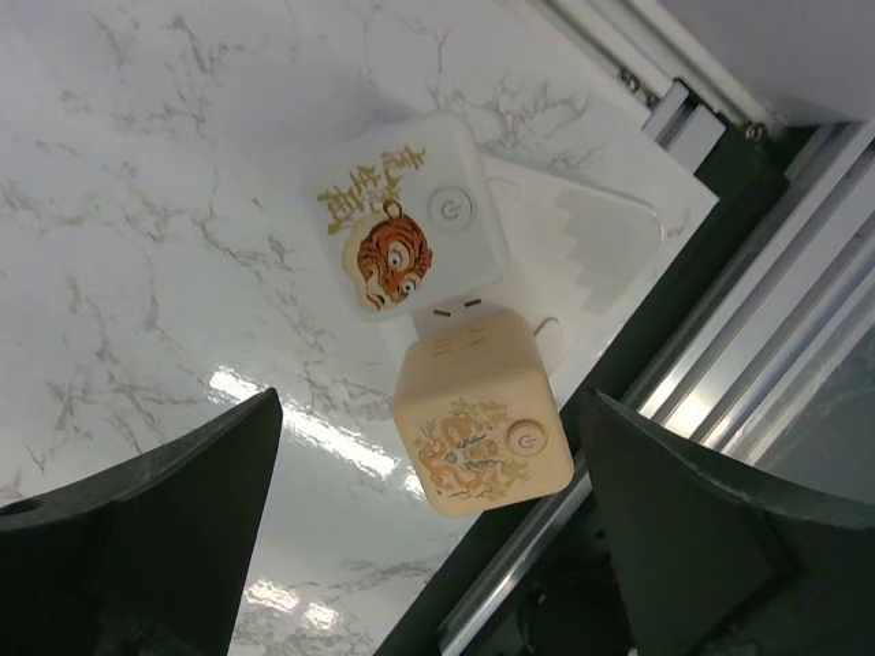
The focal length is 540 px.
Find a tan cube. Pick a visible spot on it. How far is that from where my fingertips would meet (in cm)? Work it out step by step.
Where the fingertips would meet: at (428, 404), depth ≈ 14.9 cm
Tan cube: at (479, 424), depth ≈ 18.9 cm
Ahead = object depth - fingertip depth = 18.9 - 14.9 = 4.0 cm
Right of the fingertips ≈ 1.7 cm
Down from the fingertips ≈ 1.3 cm
Total distance = sqrt(ahead^2 + right^2 + down^2) = sqrt(4.0^2 + 1.7^2 + 1.3^2) = 4.5 cm
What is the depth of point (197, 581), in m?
0.10
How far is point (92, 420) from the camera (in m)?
0.26
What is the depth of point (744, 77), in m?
0.28
